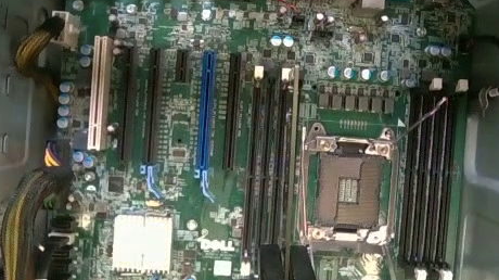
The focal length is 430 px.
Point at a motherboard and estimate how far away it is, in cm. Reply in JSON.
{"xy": [228, 127], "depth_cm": 32.8}
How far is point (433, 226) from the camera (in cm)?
33.9
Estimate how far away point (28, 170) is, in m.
0.307
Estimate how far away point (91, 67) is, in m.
0.329
